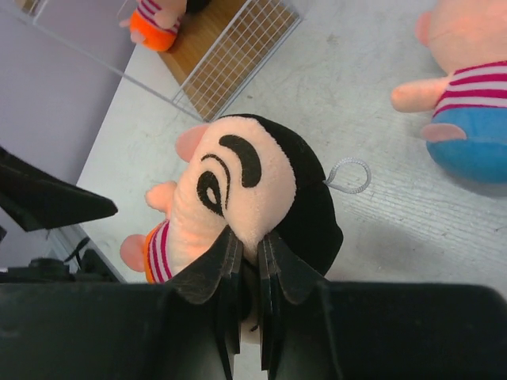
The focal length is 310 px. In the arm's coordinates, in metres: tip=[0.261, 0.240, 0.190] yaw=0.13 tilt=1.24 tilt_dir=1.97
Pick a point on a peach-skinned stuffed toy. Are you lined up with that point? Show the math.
Peach-skinned stuffed toy: at (463, 32)
Where the gripper would land if it went straight down: (371, 253)
Error right in the picture: about 0.103 m
Error up in the picture: about 0.145 m
Picture right, in the arm's axes = (cos(yaw), sin(yaw)) = (cos(0.13), sin(0.13)) = (0.992, 0.130)
Picture up, in the arm's axes = (-sin(yaw), cos(yaw)) = (-0.130, 0.992)
Move = error right * picture right + error up * picture up = 0.103 * (0.992, 0.130) + 0.145 * (-0.130, 0.992) = (0.083, 0.157) m
Goal = tip + move = (0.261, 0.240) + (0.083, 0.157) = (0.344, 0.397) m
Distance to move = sqrt(0.083^2 + 0.157^2) = 0.178 m
Lined up (within 0.02 m)? 0.178 >= 0.02, so no
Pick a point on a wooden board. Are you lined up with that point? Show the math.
Wooden board: at (264, 20)
Where the gripper would land if it went straight down: (371, 253)
Error right in the picture: about -0.091 m
Error up in the picture: about 0.293 m
Picture right, in the arm's axes = (cos(yaw), sin(yaw)) = (cos(0.13), sin(0.13)) = (0.992, 0.130)
Picture up, in the arm's axes = (-sin(yaw), cos(yaw)) = (-0.130, 0.992)
Move = error right * picture right + error up * picture up = -0.091 * (0.992, 0.130) + 0.293 * (-0.130, 0.992) = (-0.128, 0.279) m
Goal = tip + move = (0.261, 0.240) + (-0.128, 0.279) = (0.133, 0.519) m
Distance to move = sqrt((-0.128)^2 + 0.279^2) = 0.307 m
Lined up (within 0.02 m)? 0.307 >= 0.02, so no
